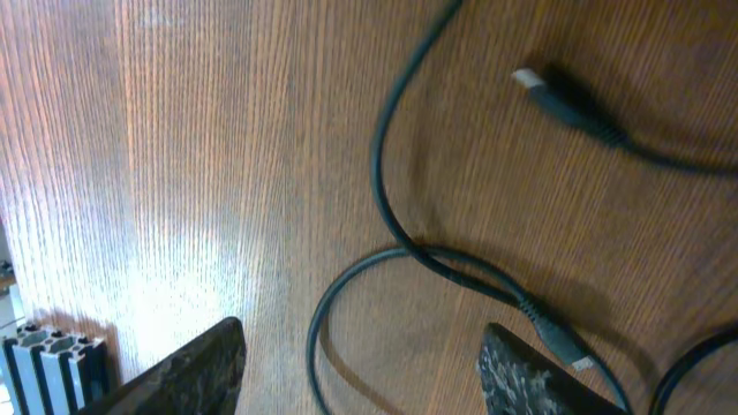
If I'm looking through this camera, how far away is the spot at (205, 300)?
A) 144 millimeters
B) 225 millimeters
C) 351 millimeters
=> B) 225 millimeters
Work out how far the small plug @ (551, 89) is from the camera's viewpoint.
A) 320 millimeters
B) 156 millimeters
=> B) 156 millimeters
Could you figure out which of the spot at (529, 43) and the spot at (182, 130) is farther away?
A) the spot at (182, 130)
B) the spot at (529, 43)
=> A) the spot at (182, 130)
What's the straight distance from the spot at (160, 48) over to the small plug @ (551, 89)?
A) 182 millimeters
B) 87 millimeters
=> A) 182 millimeters
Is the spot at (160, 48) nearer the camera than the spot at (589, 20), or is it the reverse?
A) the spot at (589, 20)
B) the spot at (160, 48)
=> A) the spot at (589, 20)
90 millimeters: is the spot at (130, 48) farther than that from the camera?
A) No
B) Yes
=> B) Yes
